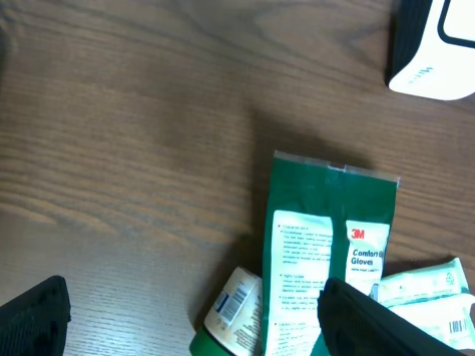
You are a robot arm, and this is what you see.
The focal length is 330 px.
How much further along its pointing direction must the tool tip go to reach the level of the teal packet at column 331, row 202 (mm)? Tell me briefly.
Something like 158 mm.
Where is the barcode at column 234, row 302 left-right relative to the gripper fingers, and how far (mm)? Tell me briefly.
Best guess: 35 mm to the right.
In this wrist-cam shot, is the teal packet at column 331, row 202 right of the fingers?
yes
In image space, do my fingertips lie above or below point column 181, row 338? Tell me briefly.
The fingertips appear above point column 181, row 338 in the image.
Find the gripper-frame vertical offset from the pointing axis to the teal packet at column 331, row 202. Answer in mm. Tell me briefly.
Move the gripper 59 mm down.
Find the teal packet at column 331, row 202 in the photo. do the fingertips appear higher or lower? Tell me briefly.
The fingertips are lower in the photo.
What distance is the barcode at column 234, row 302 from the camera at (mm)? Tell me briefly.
260 mm or so.
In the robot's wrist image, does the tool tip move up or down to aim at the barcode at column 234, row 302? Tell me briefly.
Down, in its own frame.
